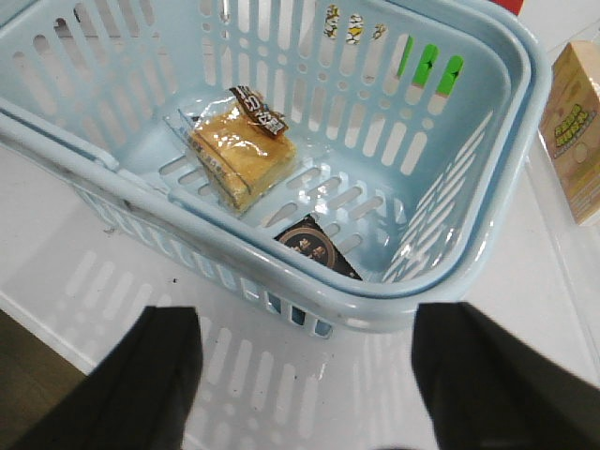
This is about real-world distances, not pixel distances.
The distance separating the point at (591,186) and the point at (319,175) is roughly 240 millimeters.
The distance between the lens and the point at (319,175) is 440 millimeters.
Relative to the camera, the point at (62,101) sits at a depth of 334 millimeters.
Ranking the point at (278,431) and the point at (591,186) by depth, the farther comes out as the point at (591,186).
